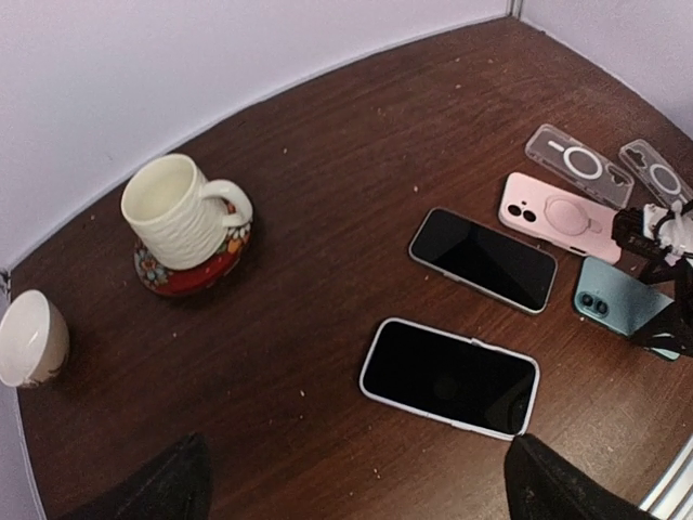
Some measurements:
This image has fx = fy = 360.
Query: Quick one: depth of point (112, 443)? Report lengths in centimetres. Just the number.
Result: 29.5
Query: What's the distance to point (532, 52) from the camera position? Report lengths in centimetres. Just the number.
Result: 54.5
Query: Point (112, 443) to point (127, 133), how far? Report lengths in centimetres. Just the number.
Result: 42.5
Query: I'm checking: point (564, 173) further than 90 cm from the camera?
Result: no
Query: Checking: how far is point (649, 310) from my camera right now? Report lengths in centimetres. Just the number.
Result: 30.3
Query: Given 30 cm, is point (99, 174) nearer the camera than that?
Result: no
